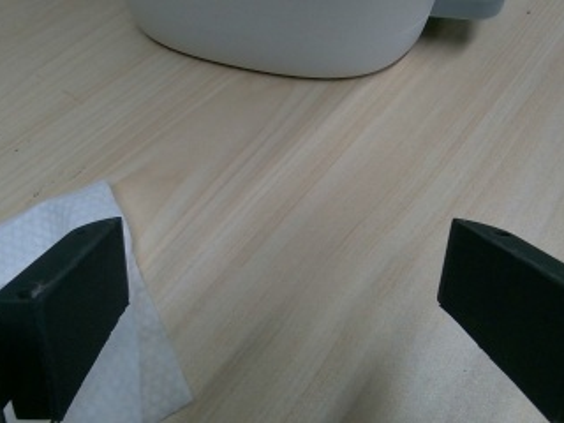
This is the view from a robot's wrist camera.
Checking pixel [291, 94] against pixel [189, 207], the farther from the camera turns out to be pixel [291, 94].
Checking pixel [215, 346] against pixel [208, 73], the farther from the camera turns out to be pixel [208, 73].
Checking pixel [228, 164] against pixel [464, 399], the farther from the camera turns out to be pixel [228, 164].
